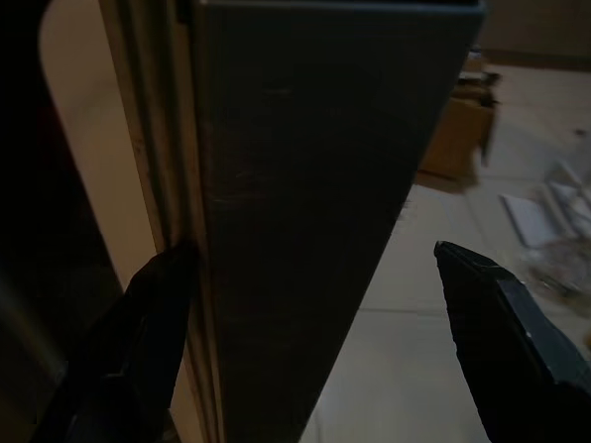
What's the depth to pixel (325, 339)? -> The camera is 128 millimetres from pixel (325, 339).
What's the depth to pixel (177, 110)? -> The camera is 71 millimetres from pixel (177, 110).
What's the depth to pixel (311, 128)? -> The camera is 73 millimetres from pixel (311, 128).
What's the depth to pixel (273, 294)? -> The camera is 108 millimetres from pixel (273, 294).
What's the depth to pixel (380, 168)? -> The camera is 82 millimetres from pixel (380, 168).
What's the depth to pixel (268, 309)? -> The camera is 112 millimetres from pixel (268, 309).
